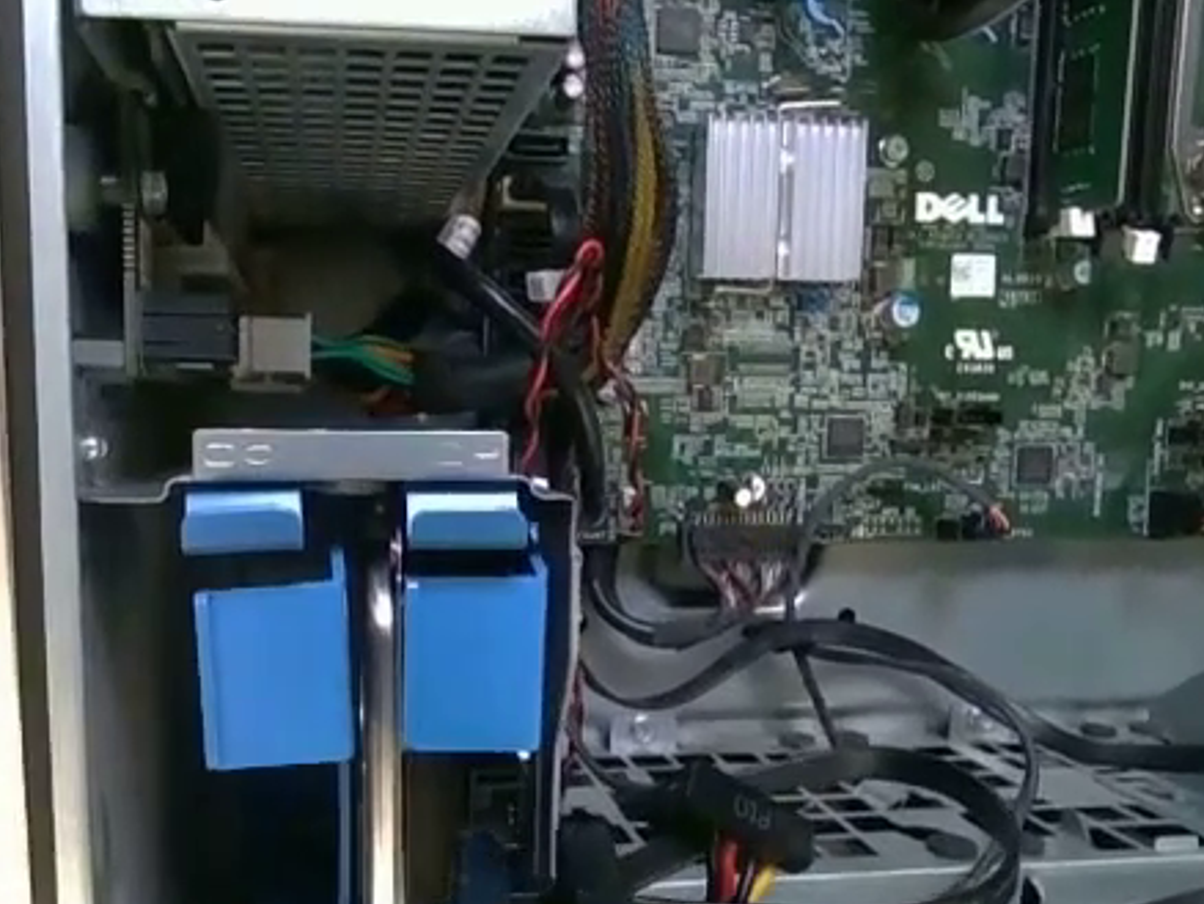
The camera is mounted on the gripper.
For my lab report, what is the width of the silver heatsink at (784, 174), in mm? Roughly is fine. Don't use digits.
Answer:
forty-five millimetres
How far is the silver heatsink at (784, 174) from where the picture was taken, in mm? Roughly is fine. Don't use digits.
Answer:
two hundred eighty-seven millimetres
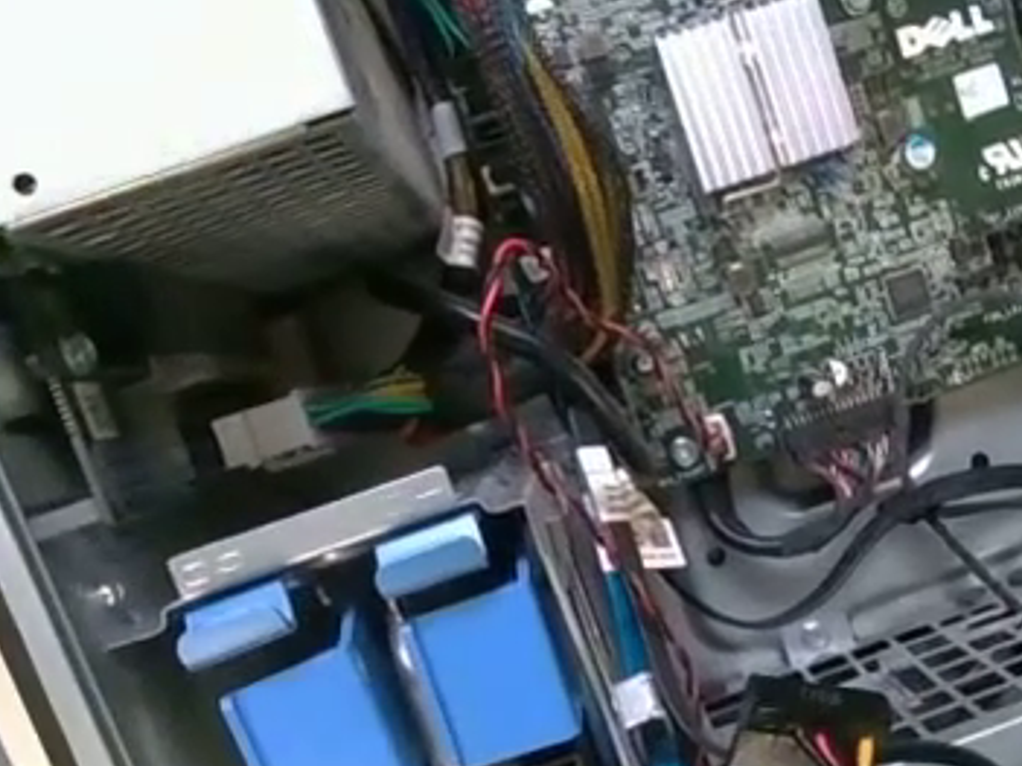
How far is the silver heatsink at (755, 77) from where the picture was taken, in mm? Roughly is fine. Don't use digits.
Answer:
two hundred ninety-eight millimetres
